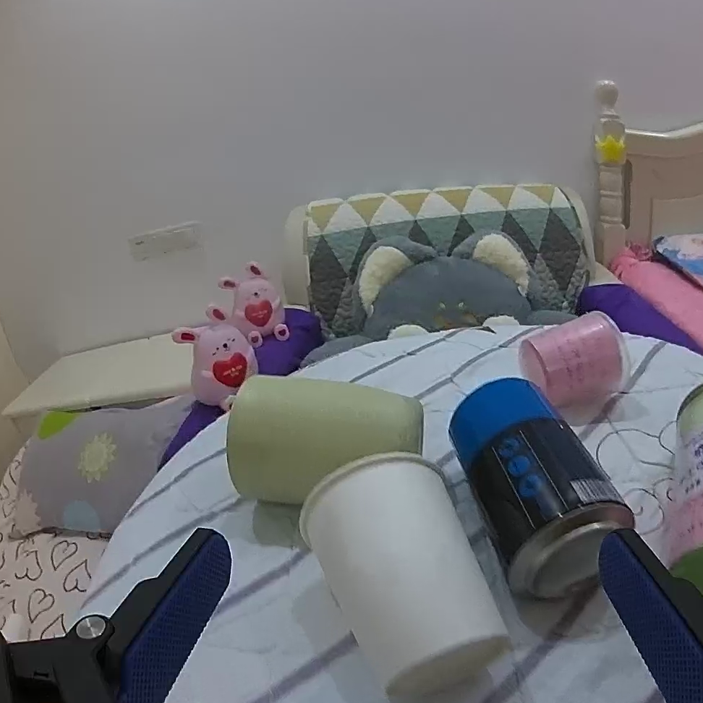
Prompt: How wide is the blue can at pixel 548,503 where the fingers would close on it in mm?
Response: Best guess: 59 mm.

Prompt: Depth estimate for the pink cup at pixel 576,362, please. Answer in mm.
Response: It's about 302 mm away.

Prompt: how far away is the blue can at pixel 548,503 from the camera in this shot
Answer in mm.
Response: About 176 mm from the camera.

Prompt: How far would I have to move to get from the white paper cup at pixel 379,522 to the blue can at pixel 548,503 in a straight line in mm?
Response: Looks like 70 mm.

